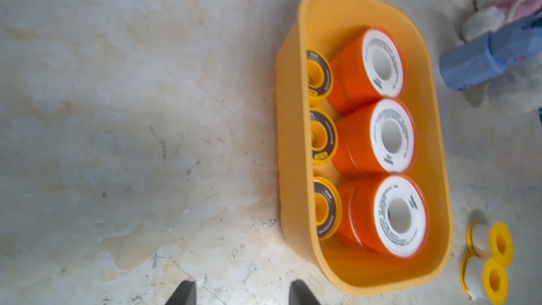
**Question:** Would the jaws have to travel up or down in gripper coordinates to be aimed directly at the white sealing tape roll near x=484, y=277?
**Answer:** down

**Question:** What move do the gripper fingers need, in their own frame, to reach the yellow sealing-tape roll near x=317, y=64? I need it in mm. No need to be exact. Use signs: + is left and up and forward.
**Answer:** (-76, +80, +188)

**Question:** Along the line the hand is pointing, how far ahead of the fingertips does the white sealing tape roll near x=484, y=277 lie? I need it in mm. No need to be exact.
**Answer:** 128

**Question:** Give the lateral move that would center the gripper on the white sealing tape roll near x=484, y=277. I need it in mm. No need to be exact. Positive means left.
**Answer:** -316

